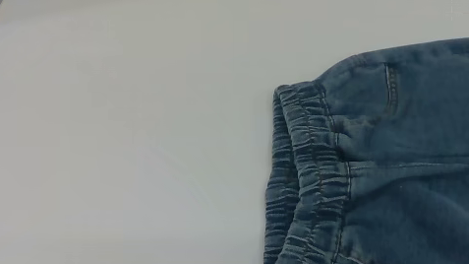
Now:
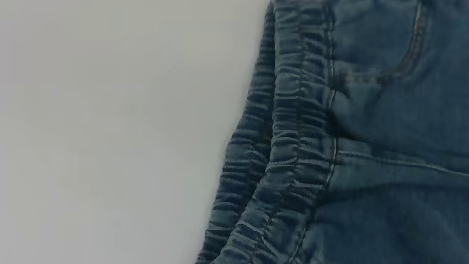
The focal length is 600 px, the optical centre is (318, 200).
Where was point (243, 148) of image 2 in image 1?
[278, 189]
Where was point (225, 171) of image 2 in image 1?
[268, 209]
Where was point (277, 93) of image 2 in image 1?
[294, 145]
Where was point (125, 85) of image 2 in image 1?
[180, 172]
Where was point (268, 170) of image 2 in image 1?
[301, 195]
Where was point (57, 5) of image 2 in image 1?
[120, 134]
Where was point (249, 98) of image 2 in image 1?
[274, 156]
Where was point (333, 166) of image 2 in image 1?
[350, 180]
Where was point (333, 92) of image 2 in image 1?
[336, 134]
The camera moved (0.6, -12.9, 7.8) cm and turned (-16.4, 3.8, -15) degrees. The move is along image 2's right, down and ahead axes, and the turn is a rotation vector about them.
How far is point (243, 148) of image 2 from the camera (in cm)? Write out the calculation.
Same point in image 1: (278, 189)
Lens distortion: small
Corrected for the turn = (278, 189) rotated by (16.4, -3.8, 15) degrees = (263, -4)
Parallax in y = -4 - 148 = -152 px
Pixels from centre = -4 - 200 = -204 px
Depth = (focal length * move down - pixels from centre * move ahead) / parallax = (600 * (-12.9) - (-204) * 7.8) / (-152) = (-7740 - (-1591.2)) / (-152) = -6148.8 / (-152) = 40.5 cm
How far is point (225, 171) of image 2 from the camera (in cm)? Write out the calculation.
Same point in image 1: (268, 209)
Lens distortion: small
Corrected for the turn = (268, 209) rotated by (16.4, -3.8, 15) degrees = (248, 15)
Parallax in y = 15 - 171 = -156 px
Pixels from centre = 15 - 200 = -185 px
Depth = (focal length * move down - pixels from centre * move ahead) / parallax = (600 * (-12.9) - (-185) * 7.8) / (-156) = (-7740 - (-1443)) / (-156) = -6297 / (-156) = 40.4 cm
